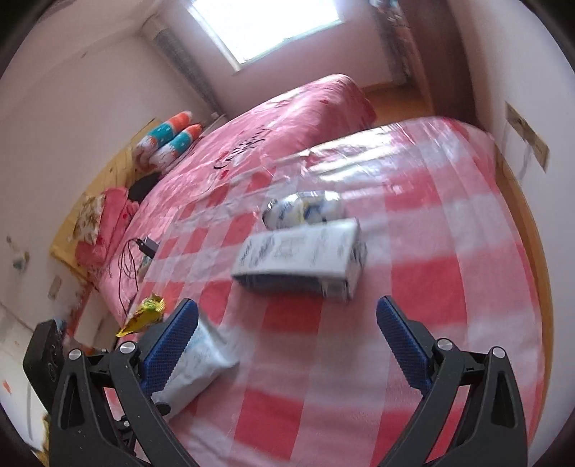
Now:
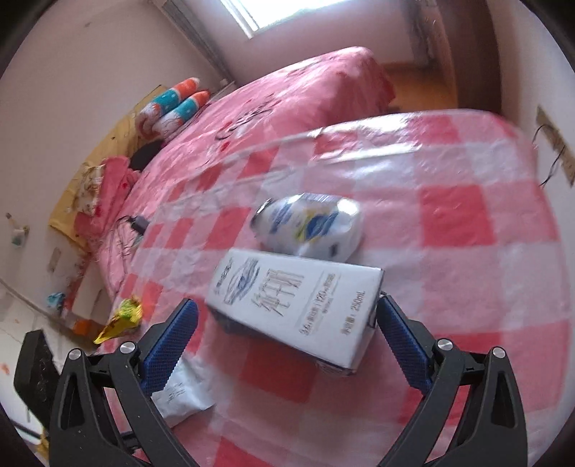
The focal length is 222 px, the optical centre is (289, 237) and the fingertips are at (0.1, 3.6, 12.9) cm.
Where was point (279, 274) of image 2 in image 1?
[289, 238]
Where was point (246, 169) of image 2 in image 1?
[251, 185]
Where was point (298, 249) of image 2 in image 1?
[300, 226]
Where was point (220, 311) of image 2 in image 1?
[247, 273]
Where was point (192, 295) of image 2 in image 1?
[215, 281]
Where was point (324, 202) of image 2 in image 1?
[315, 196]
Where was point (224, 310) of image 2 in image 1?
[251, 271]
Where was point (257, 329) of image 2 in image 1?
[278, 272]
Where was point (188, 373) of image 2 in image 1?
[214, 339]
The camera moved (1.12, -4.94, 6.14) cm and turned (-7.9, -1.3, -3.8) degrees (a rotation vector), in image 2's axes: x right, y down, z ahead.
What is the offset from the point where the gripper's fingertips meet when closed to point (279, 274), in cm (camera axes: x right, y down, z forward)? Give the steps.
Match in image 1: (289, 238)
Lens distortion: small
Corrected for the turn = (289, 238) rotated by (7.9, 1.3, 3.8) degrees = (295, 207)
Disparity in y = 207 − 274 = -67 px
Pixels from centre = 207 − 237 = -30 px
Depth = (focal length × move down − pixels from centre × move ahead) / disparity = (222 × (-4.94) − (-30) × 6.14) / (-67) = (-1096.68 − (-184.2)) / (-67) = -912.48 / (-67) = 13.6 cm
Right of the camera = (x − centre x) × depth / focal length = (279 − 289) × 13.6 / 222 = -0.6 cm
Down from the camera = (y − centre y) × depth / focal length = (274 − 237) × 13.6 / 222 = 2.3 cm
From the fingertips = (right, down, depth) − fingertips = (-0.6, 2.3, 13.6) − (0.1, 3.6, 12.9) = (-0.7, -1.3, 0.7) cm
Between the fingers? maybe
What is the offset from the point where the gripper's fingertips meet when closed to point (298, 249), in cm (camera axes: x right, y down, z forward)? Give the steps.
Match in image 1: (300, 226)
Lens distortion: small
Corrected for the turn = (300, 226) rotated by (7.9, 1.3, 3.8) degrees = (307, 196)
Disparity in y = 196 − 249 = -53 px
Pixels from centre = 196 − 237 = -41 px
Depth = (focal length × move down − pixels from centre × move ahead) / disparity = (222 × (-4.94) − (-41) × 6.14) / (-53) = (-1096.68 − (-251.74)) / (-53) = -844.94 / (-53) = 15.9 cm
Right of the camera = (x − centre x) × depth / focal length = (298 − 289) × 15.9 / 222 = 0.6 cm
Down from the camera = (y − centre y) × depth / focal length = (249 − 237) × 15.9 / 222 = 0.9 cm
From the fingertips = (right, down, depth) − fingertips = (0.6, 0.9, 15.9) − (0.1, 3.6, 12.9) = (0.5, -2.7, 3.0) cm
Between the fingers? no
